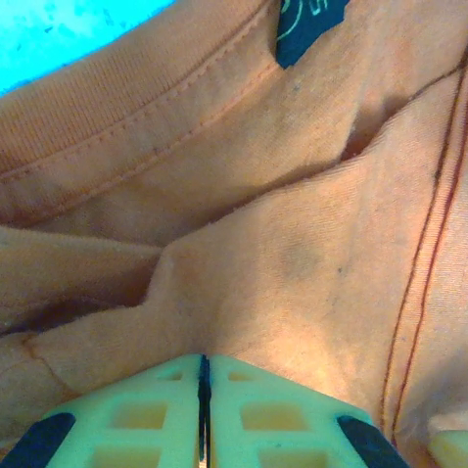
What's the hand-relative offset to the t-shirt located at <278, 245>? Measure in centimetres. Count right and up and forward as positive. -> [1.7, 2.9, 1.3]
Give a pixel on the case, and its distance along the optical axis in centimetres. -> not in frame
